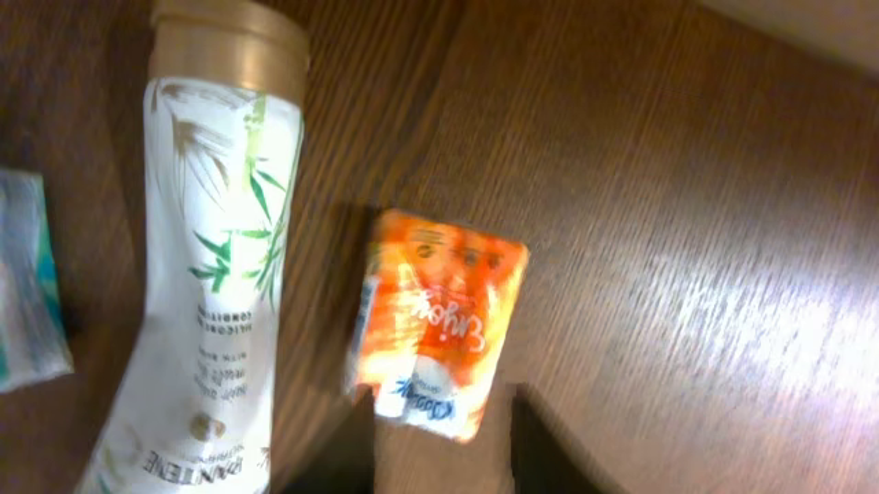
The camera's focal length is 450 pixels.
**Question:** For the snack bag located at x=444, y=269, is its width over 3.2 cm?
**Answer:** yes

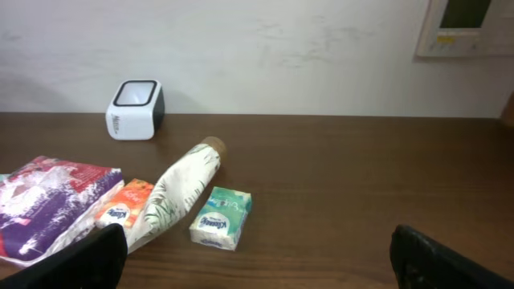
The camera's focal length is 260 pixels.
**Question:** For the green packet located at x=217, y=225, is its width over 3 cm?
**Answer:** yes

